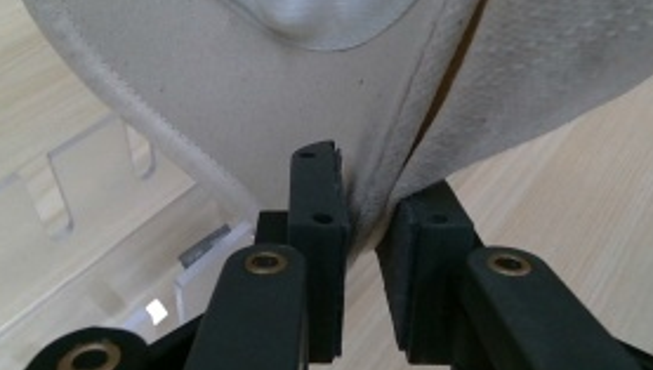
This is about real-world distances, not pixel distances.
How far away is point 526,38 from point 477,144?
0.021 metres

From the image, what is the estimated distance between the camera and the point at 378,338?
0.690 feet

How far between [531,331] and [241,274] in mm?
39

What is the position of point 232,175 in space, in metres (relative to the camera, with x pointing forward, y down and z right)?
(0.151, -0.003, -0.028)

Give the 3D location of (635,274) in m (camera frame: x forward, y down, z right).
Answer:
(0.242, 0.043, 0.147)

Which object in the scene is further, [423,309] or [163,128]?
[163,128]

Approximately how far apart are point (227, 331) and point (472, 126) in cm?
5.3

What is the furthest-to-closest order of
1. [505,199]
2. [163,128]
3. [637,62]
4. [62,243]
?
[505,199] > [62,243] > [163,128] > [637,62]

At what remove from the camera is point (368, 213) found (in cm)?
9.9

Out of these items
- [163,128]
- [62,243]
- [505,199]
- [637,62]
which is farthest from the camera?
[505,199]

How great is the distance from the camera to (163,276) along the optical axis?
0.215m

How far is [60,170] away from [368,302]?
130mm

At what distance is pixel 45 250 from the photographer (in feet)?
0.625

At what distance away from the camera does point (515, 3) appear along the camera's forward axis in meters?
0.076

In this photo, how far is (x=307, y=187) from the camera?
0.096 meters

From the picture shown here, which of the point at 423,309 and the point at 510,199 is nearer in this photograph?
the point at 423,309

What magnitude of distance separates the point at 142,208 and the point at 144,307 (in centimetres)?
4.5

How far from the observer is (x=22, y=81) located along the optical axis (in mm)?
271

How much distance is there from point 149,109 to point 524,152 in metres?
0.204

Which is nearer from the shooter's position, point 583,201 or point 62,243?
point 62,243

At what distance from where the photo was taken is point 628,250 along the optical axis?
24.9 cm

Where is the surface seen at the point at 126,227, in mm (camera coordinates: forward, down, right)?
(223, 19, -88)

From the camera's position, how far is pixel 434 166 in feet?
0.307
